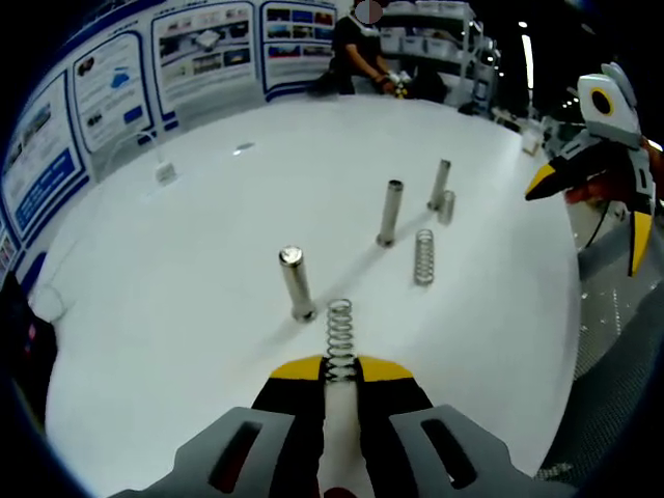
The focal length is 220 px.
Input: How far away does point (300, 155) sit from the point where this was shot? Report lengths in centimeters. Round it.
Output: The camera is 33 centimeters from point (300, 155).
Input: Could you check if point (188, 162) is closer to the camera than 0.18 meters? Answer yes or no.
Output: no
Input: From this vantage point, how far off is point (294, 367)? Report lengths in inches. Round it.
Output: The camera is 4 inches from point (294, 367).
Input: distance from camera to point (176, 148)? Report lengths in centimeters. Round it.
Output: It's about 48 centimeters away.
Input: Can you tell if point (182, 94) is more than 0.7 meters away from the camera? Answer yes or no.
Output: yes
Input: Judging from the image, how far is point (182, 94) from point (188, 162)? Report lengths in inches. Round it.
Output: About 67 inches.
